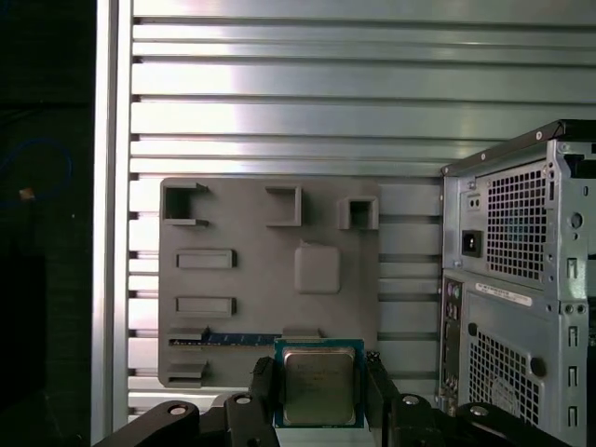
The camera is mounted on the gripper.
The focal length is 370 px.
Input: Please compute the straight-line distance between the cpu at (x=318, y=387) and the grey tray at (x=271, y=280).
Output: My estimate is 8.6 inches.
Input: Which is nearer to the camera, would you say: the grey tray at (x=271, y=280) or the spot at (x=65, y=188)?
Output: Closer: the grey tray at (x=271, y=280)
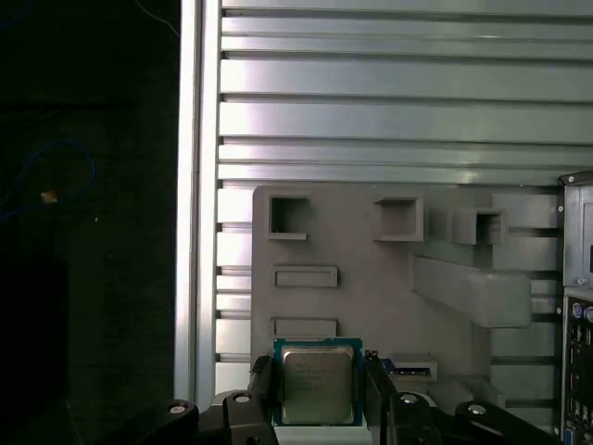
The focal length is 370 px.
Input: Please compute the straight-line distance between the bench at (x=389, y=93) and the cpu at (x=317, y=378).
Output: My estimate is 11.0 inches.
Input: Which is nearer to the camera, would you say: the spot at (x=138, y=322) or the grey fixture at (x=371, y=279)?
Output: Closer: the grey fixture at (x=371, y=279)
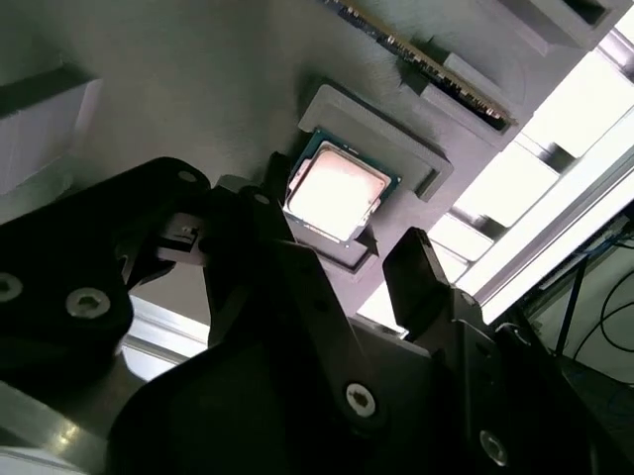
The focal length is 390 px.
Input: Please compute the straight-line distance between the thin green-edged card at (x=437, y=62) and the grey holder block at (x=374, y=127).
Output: My estimate is 1.1 inches.
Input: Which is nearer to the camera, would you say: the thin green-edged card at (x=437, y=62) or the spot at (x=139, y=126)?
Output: Closer: the thin green-edged card at (x=437, y=62)
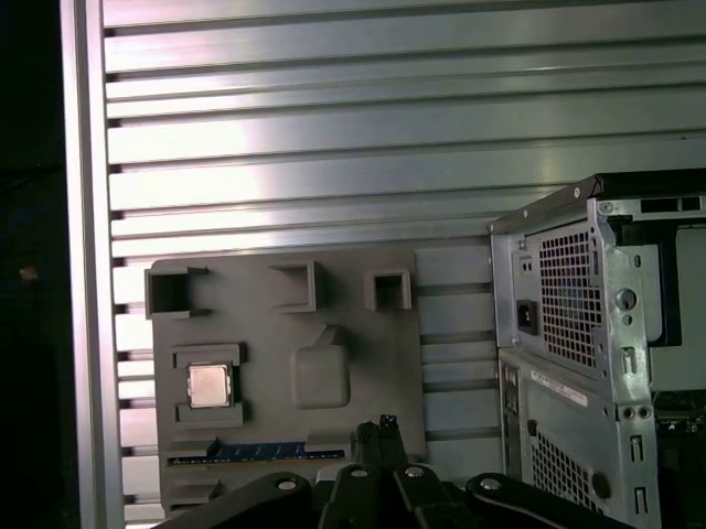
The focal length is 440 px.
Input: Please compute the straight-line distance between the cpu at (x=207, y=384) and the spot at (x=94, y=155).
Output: My estimate is 8.6 inches.
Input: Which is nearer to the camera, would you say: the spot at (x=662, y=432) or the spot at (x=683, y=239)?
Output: Closer: the spot at (x=683, y=239)
